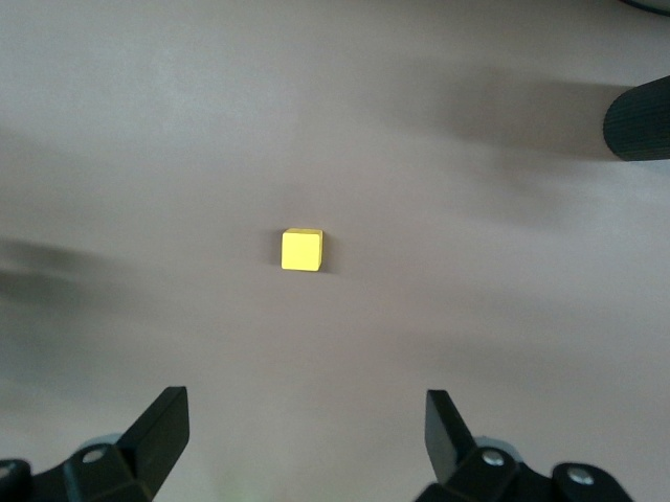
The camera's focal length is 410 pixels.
Q: depth of the block
a: 0.537m b: 2.199m c: 0.266m d: 1.087m
A: a
Q: Looking at the wrist feed, should the fingers be moved up or down to point at the block?
a: down b: up
A: b
Q: Do I correct left or right to get aligned with the block?
a: right b: left
A: b
